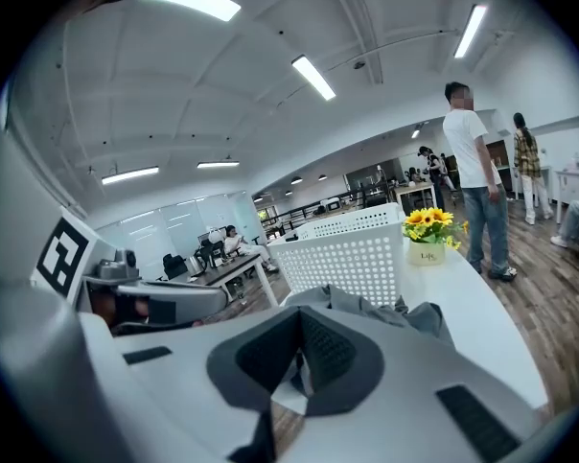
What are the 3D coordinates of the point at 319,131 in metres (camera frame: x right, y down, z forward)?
(0.802, -2.764, 3.502)

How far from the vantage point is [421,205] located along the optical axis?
3.144m

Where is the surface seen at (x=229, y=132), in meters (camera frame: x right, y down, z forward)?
(-1.773, -2.879, 3.632)

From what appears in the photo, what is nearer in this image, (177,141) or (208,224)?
(177,141)

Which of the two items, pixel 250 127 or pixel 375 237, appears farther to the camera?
pixel 250 127

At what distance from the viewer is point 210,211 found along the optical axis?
4475mm

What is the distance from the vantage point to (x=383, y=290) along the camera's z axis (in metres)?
0.255

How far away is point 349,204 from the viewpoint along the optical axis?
2769mm

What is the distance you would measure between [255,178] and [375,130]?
4.243 m

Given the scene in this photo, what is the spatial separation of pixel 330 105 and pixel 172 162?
15.653 feet

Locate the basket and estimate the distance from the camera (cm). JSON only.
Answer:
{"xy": [351, 254], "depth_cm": 27.3}

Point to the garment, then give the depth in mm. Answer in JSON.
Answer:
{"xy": [354, 303], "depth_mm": 238}

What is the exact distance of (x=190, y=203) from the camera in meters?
4.024

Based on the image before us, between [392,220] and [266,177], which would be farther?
[266,177]

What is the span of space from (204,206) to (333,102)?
4845 mm

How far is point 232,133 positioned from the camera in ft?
12.164

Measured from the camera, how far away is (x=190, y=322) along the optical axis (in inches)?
4.15

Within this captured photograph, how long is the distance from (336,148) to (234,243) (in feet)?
11.517

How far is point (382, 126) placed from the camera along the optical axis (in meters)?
2.617
